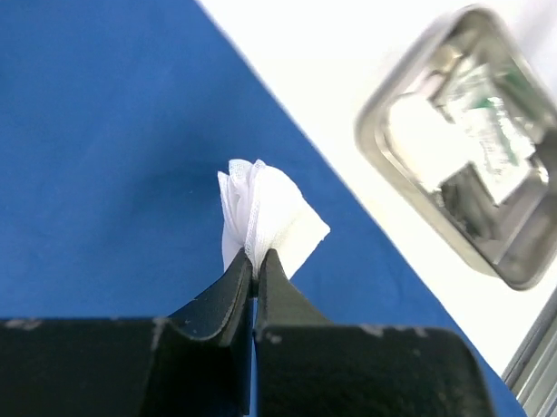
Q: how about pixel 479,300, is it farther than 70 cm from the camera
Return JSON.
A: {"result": false}
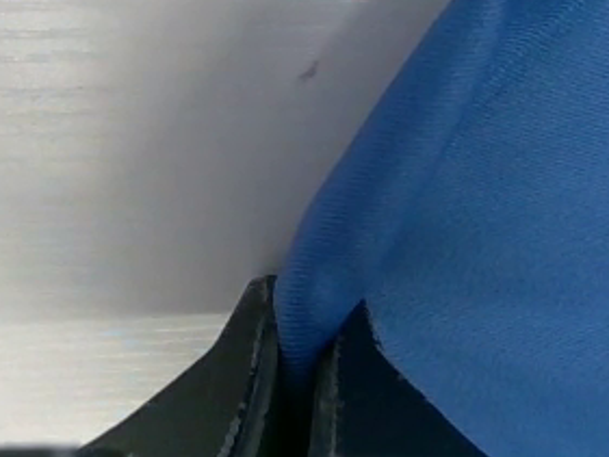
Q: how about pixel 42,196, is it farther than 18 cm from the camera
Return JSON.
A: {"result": false}
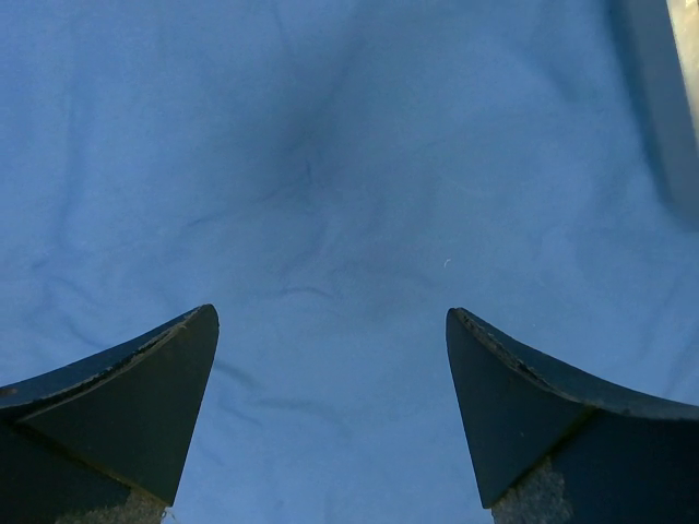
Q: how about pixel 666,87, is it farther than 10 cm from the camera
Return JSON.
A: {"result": true}
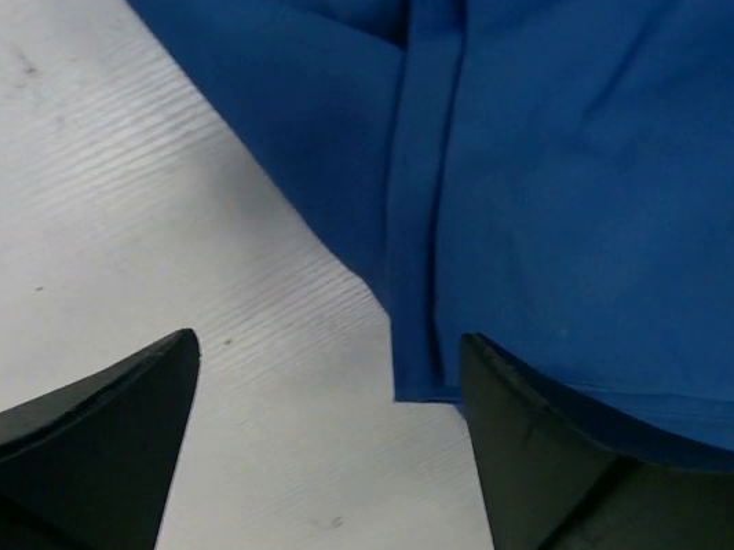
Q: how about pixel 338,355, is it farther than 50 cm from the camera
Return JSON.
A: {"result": false}
